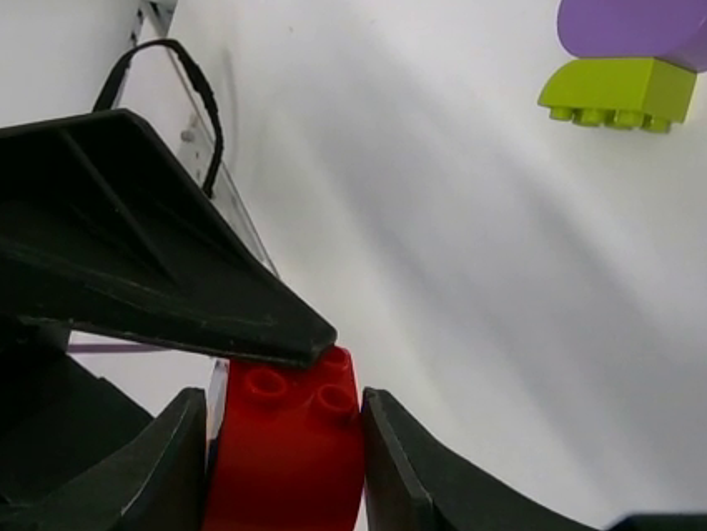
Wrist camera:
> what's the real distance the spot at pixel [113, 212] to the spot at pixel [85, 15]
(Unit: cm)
73.5
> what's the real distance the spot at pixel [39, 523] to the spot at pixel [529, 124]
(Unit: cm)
30.3
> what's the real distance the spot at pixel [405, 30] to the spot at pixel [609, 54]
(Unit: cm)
16.8
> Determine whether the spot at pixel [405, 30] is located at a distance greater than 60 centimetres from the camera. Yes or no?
No.
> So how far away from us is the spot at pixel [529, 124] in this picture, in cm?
33.0
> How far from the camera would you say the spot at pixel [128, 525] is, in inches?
2.8
